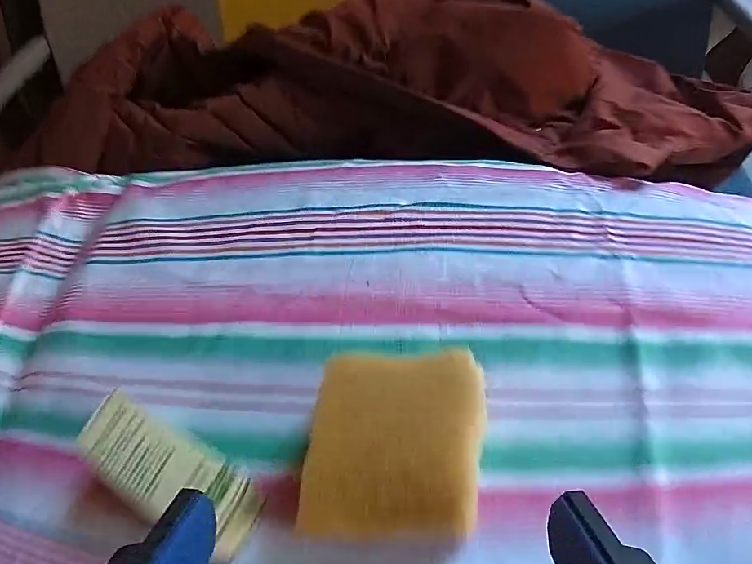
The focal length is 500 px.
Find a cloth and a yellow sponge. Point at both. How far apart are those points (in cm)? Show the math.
Cloth: at (430, 68), depth ≈ 30.5 cm
Yellow sponge: at (398, 428), depth ≈ 15.4 cm
Offset across the image ≈ 22.4 cm
Depth offset = 30.5 - 15.4 = 15.1 cm
Straight-line distance = √(offset across the image² + depth offset²) = √(22.4² + 15.1²) = 27.0 cm
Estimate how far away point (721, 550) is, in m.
0.15
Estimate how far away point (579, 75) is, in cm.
30.5
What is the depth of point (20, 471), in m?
0.20
